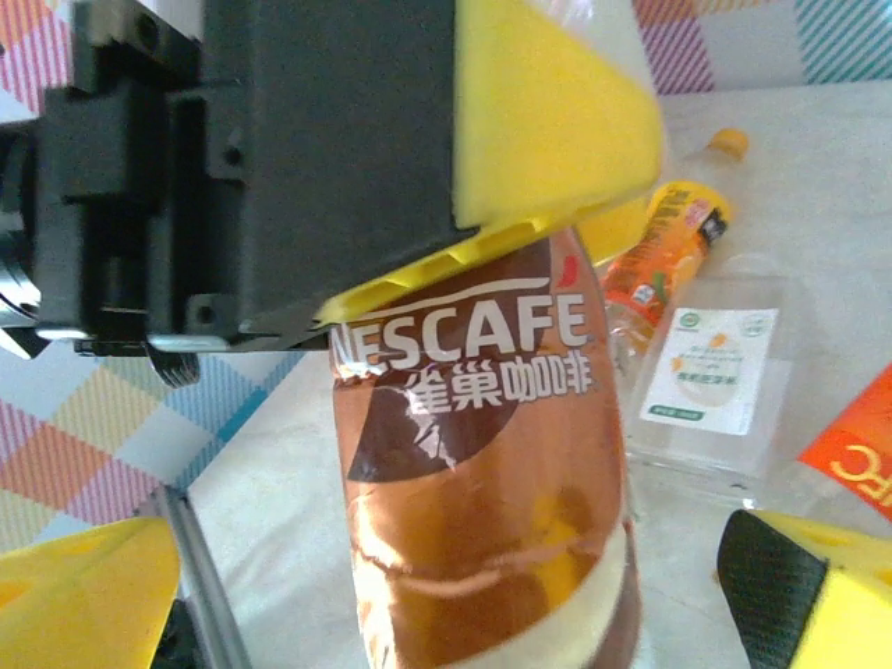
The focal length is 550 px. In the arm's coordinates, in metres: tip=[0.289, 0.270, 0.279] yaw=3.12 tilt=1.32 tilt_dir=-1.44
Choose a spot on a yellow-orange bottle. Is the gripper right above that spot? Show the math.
Yellow-orange bottle: pixel (689, 212)
Spot straight below the gripper: (448, 542)
Offset right in the image ≈ 0.092 m
Offset up in the image ≈ 0.317 m
Image right, in the arm's axes = (cos(yaw), sin(yaw)) = (cos(3.12), sin(3.12)) = (-1.000, 0.022)
Image up, in the arm's axes = (-sin(yaw), cos(yaw)) = (-0.022, -1.000)
Move = offset right * image right + offset up * image up = 0.092 * (-1.000, 0.022) + 0.317 * (-0.022, -1.000) = (-0.099, -0.315) m
Goal = tip + move = (0.289, 0.270) + (-0.099, -0.315) = (0.190, -0.045) m
Distance to move = sqrt((-0.099)^2 + (-0.315)^2) = 0.330 m
Lined up (within 0.02 m)? 0.330 >= 0.02, so no
